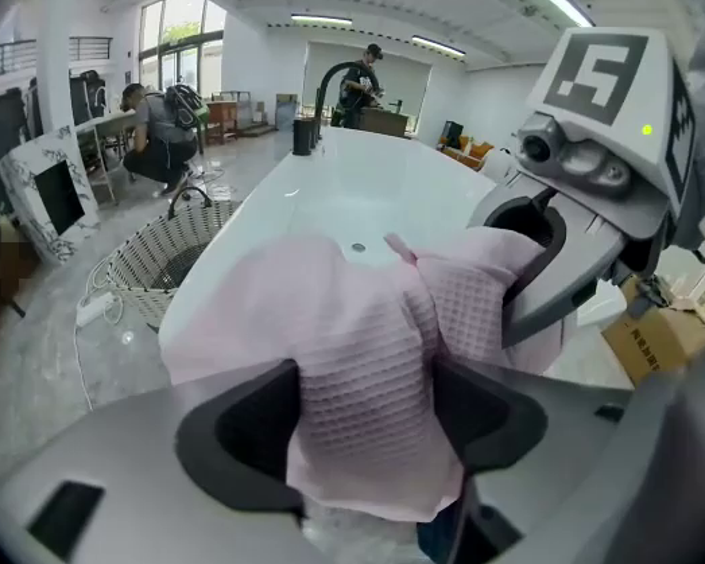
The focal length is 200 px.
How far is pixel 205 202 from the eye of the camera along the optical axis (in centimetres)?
51.8

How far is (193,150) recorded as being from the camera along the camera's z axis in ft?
4.418

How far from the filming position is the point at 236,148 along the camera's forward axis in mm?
2588

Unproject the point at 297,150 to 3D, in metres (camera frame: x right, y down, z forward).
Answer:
(-0.136, -0.312, 0.420)

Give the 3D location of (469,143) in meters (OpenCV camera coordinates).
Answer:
(2.032, -2.399, 2.740)

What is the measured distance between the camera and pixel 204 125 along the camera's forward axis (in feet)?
8.352

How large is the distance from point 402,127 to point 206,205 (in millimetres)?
2102

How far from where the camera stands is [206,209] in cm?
53.1

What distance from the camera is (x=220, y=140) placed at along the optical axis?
110.81 inches

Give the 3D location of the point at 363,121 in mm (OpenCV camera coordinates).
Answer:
(94, -1661, 1742)

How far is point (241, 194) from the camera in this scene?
1483 mm

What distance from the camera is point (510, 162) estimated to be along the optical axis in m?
1.964

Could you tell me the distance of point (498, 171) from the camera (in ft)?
6.732
